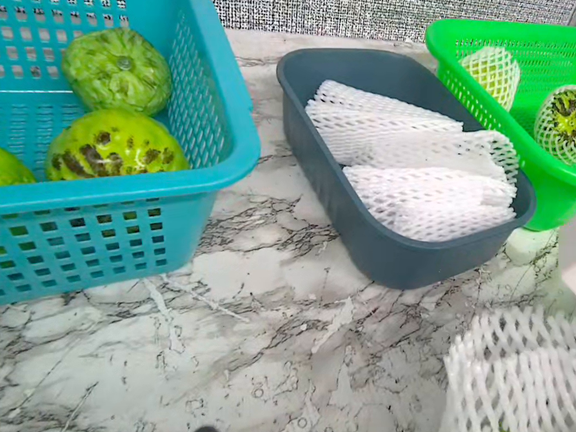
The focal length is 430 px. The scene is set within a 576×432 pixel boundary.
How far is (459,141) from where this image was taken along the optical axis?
296 mm

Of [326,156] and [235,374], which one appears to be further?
[326,156]

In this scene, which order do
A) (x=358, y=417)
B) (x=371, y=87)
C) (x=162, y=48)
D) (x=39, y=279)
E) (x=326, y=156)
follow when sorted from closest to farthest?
(x=358, y=417)
(x=39, y=279)
(x=326, y=156)
(x=162, y=48)
(x=371, y=87)

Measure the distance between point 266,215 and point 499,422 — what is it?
23.4 cm

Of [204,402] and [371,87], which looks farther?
[371,87]

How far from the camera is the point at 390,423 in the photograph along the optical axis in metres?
0.258

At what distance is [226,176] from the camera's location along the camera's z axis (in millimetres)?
236

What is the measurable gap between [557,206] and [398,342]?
0.181 m

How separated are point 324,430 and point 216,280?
117 mm

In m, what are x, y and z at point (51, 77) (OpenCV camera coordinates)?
(-0.178, -0.106, 0.422)

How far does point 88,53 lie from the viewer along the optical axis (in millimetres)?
367

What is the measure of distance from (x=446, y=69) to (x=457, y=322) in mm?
224

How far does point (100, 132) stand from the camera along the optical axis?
0.953 feet

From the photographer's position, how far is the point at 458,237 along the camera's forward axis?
272 millimetres

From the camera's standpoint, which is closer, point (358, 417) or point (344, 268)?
point (358, 417)

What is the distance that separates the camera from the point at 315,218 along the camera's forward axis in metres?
0.362

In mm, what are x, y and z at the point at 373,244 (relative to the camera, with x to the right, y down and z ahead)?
(58, 18, 288)

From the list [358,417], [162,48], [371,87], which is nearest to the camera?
[358,417]

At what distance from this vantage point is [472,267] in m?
0.333

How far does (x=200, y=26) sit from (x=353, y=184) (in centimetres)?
14.7

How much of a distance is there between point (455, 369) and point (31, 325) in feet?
0.762

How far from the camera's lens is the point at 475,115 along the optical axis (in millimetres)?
378

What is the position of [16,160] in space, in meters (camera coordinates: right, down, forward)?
(-0.138, -0.029, 0.291)
